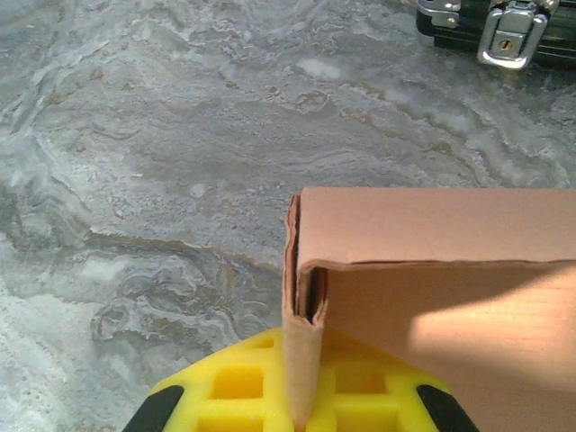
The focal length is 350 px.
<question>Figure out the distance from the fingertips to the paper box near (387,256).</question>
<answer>Approx. 1.8 inches.</answer>
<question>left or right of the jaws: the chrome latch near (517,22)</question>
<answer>Right.</answer>
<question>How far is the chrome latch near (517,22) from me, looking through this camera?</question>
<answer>Approx. 6.3 inches.</answer>
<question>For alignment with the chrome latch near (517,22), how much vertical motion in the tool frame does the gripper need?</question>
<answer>Up: 3.3 inches.</answer>
